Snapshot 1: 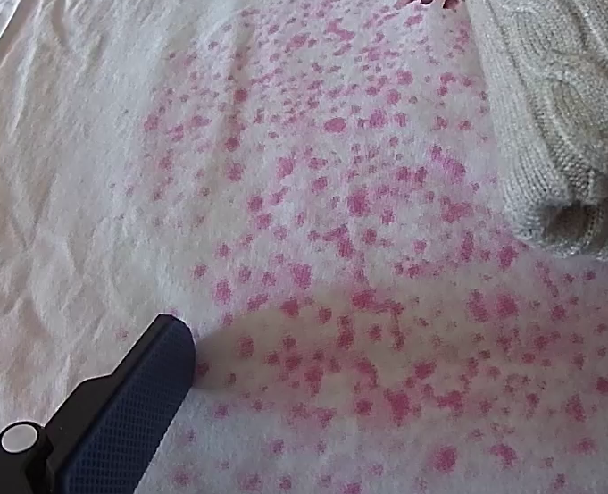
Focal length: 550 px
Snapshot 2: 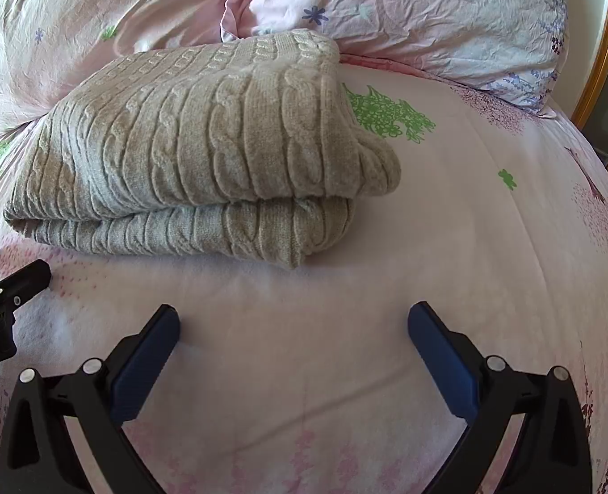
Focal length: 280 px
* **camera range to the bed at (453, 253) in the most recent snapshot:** 5.0 inches
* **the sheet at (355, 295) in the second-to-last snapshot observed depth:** 4.8 inches
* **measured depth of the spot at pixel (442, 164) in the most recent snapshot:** 6.7 inches
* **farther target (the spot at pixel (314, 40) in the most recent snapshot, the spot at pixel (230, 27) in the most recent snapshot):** The spot at pixel (230, 27) in the most recent snapshot
